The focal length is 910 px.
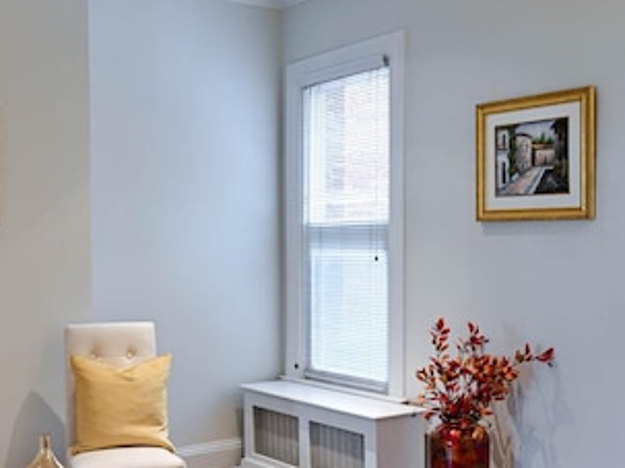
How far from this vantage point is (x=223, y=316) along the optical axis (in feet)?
17.3

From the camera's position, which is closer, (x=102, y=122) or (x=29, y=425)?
(x=29, y=425)

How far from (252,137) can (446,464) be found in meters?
2.37

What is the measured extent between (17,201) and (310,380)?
211 centimetres

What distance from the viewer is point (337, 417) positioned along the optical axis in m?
4.55

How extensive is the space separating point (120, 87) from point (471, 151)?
1.91m

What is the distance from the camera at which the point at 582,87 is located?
12.7ft

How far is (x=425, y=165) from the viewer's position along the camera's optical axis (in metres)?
4.58

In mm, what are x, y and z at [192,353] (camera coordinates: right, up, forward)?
(-688, -687, 5146)

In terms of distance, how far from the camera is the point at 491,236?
4232 millimetres

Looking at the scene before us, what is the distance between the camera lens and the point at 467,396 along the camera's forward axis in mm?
4031

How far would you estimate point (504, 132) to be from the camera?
4153mm

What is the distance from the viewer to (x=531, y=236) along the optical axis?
4.06 m

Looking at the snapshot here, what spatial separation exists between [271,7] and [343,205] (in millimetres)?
1302

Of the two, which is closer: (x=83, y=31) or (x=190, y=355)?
(x=83, y=31)

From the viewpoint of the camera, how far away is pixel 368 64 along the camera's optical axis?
490 cm

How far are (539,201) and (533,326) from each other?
1.80ft

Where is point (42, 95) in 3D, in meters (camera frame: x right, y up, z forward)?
(-1.25, 0.64, 4.19)

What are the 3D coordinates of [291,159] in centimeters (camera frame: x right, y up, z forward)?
(-13, 44, 547)

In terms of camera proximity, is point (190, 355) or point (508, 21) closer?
point (508, 21)

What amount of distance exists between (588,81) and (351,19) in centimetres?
159
